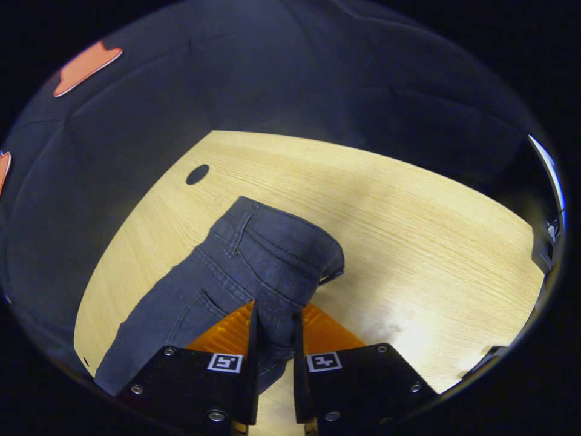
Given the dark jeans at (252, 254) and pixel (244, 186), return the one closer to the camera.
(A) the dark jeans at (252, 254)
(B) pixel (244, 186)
A
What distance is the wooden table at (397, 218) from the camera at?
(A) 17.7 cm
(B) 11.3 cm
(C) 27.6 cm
A
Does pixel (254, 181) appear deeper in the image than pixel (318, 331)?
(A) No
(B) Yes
B
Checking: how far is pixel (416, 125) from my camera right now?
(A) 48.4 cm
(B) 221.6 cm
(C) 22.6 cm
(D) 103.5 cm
A
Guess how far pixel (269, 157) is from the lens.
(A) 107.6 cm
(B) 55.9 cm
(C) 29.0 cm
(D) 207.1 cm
C
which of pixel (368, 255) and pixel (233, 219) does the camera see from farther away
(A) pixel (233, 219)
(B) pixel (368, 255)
A
